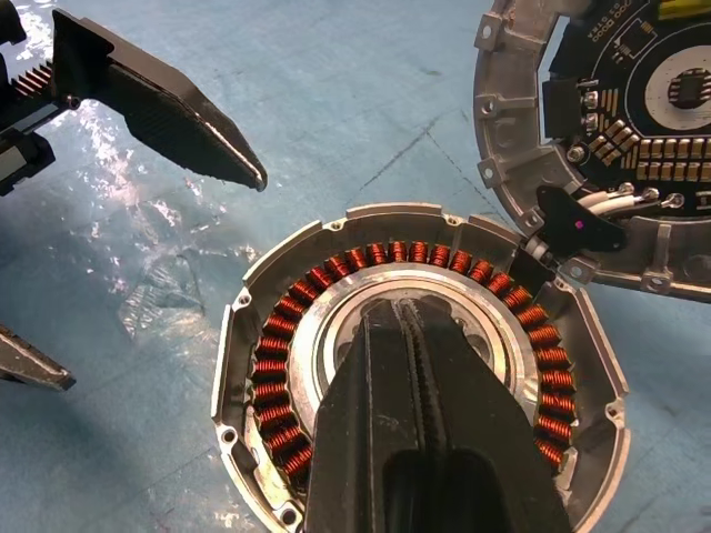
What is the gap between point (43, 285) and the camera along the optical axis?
0.548 ft

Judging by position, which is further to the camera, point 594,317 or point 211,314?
point 211,314

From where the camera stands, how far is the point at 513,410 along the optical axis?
0.066 meters

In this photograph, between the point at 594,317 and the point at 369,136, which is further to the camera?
the point at 369,136

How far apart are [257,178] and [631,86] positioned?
0.097 metres

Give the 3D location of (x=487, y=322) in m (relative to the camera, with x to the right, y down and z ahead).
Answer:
(0.037, 0.016, 0.118)

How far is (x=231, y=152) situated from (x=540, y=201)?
0.088m

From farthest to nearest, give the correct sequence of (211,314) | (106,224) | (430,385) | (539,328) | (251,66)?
(251,66), (106,224), (211,314), (539,328), (430,385)

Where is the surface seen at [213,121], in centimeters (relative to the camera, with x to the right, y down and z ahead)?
(-4.0, -4.2, 12.6)

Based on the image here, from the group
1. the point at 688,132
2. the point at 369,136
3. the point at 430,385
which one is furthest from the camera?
the point at 369,136

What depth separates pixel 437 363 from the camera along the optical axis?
2.80 inches

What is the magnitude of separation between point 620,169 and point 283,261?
0.088m

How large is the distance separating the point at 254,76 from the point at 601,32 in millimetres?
200

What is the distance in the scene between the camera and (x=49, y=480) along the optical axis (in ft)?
0.408

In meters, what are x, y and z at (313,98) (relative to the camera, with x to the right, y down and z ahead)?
(-0.020, -0.091, 0.238)

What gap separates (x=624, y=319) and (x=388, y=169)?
0.113 m

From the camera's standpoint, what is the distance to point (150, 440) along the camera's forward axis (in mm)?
132

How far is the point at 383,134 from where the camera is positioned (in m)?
0.217

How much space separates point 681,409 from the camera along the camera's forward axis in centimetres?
12.4

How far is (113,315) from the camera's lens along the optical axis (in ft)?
0.521

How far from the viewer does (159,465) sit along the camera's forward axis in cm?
12.7

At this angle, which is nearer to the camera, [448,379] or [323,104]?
[448,379]

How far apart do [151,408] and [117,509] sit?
1.13 inches
